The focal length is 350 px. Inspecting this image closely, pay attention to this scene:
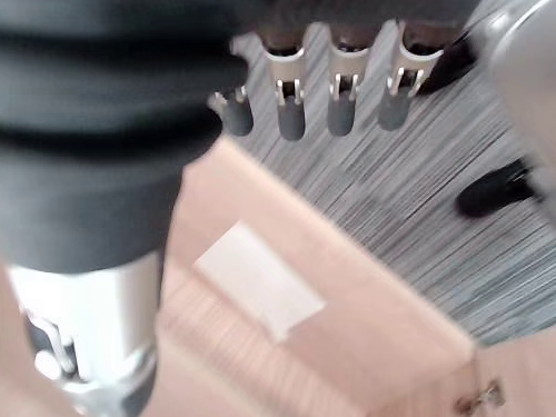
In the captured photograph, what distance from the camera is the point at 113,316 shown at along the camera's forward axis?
7.6cm

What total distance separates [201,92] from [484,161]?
0.68m

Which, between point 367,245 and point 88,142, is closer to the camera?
point 88,142

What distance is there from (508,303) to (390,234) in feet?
0.88

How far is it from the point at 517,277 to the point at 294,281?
16.73 inches

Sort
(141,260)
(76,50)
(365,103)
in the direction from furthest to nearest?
(365,103) → (141,260) → (76,50)

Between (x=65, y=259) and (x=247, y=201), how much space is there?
636 mm

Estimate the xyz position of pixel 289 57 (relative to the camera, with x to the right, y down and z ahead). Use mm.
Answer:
(5, -59, 143)

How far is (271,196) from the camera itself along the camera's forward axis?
70.0cm

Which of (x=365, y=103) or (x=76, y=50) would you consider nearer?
(x=76, y=50)

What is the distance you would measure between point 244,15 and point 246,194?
64.1 cm

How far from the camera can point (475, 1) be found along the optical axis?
8.1 centimetres

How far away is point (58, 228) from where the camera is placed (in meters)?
0.06

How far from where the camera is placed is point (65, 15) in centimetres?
4.5

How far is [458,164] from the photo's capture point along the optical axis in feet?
2.08

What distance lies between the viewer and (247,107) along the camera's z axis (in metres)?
0.15

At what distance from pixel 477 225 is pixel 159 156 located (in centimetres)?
71.3

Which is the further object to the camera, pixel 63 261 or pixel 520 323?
pixel 520 323

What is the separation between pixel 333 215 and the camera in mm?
707

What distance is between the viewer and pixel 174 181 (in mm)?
69

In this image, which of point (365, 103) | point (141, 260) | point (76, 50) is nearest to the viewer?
point (76, 50)

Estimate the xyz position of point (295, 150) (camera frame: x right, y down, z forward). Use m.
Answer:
(0.033, -0.110, 0.681)

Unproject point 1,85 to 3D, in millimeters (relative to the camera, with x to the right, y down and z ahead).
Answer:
(-37, -17, 48)
